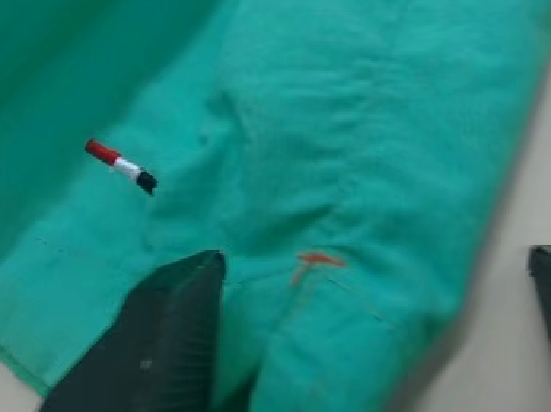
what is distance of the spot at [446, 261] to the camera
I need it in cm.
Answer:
8.5 cm
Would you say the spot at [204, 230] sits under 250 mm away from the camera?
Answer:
yes
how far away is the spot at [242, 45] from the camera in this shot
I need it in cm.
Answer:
10.5 cm
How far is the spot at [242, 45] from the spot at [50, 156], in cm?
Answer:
4.6 cm
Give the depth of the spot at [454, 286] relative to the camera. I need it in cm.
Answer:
8.5 cm
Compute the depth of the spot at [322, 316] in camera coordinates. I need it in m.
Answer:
0.083 m
